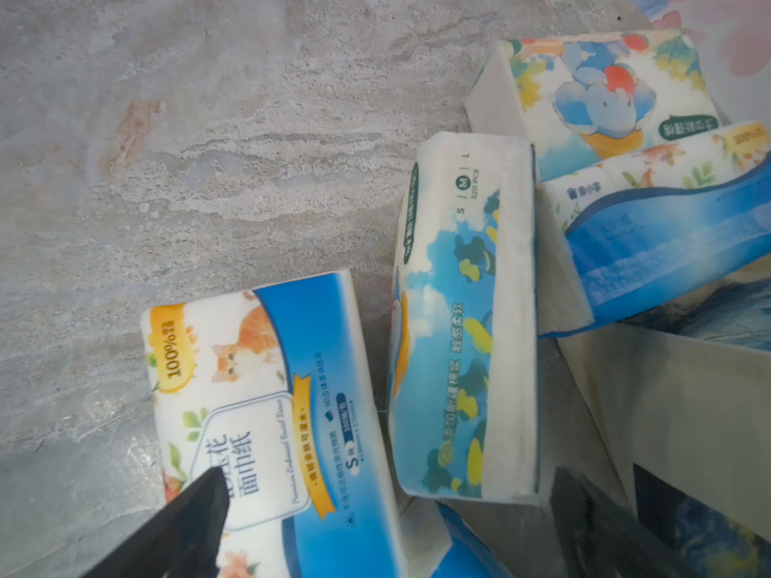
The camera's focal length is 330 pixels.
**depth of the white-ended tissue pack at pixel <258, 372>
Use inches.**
Roughly 5.6 inches.

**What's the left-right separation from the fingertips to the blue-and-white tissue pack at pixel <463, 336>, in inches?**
My estimate is 1.0 inches right.

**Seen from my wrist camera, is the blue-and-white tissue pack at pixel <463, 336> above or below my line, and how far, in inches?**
0.5 inches up relative to the gripper axis.

